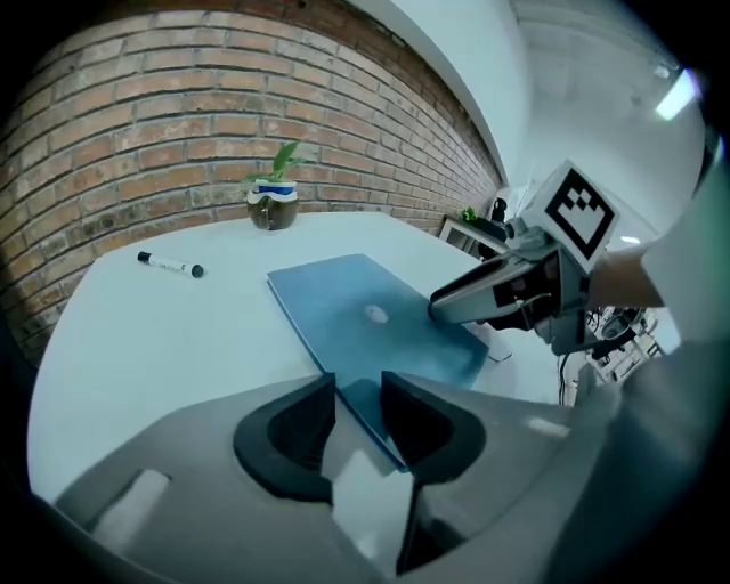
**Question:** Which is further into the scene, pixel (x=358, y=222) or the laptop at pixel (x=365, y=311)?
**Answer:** My answer is pixel (x=358, y=222).

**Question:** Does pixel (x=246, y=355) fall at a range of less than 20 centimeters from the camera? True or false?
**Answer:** True

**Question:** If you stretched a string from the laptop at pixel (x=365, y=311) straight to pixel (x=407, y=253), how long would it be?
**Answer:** approx 22 centimeters

